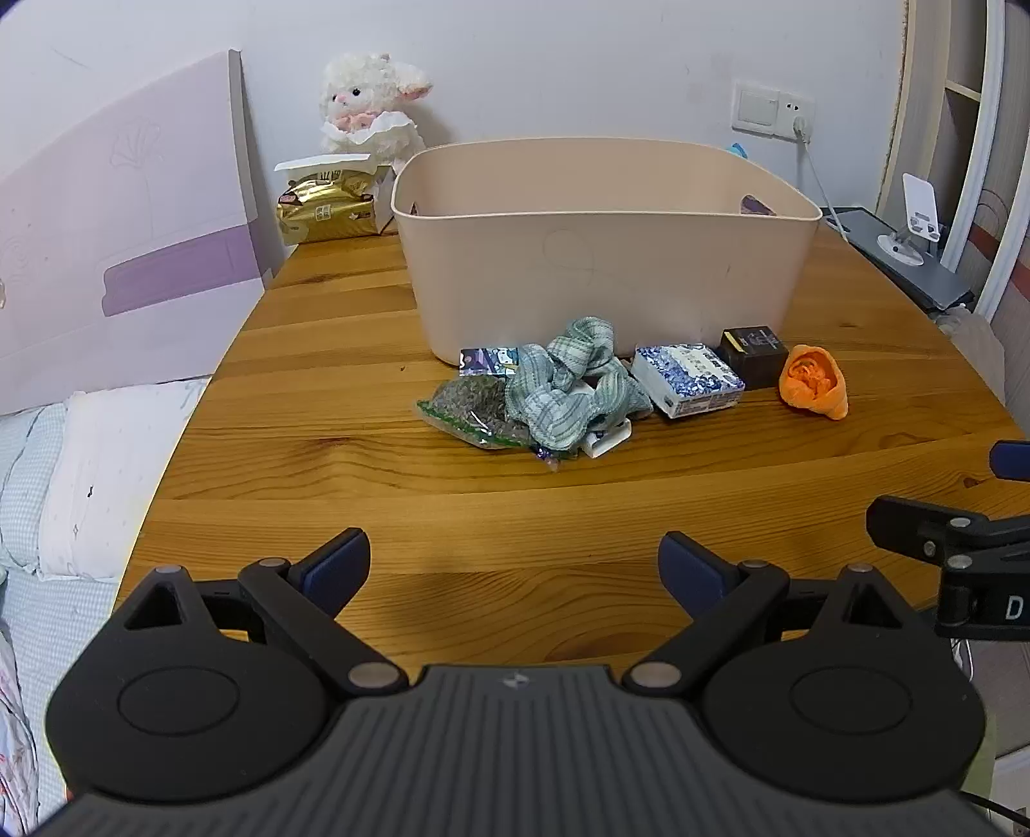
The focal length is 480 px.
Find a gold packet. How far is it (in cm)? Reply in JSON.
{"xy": [338, 201], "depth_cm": 49.6}
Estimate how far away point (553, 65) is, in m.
0.57
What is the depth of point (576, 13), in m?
0.51
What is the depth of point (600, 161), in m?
0.40
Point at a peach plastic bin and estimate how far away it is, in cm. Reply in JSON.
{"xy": [520, 236], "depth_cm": 24.6}
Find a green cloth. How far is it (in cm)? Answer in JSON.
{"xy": [559, 416], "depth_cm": 25.2}
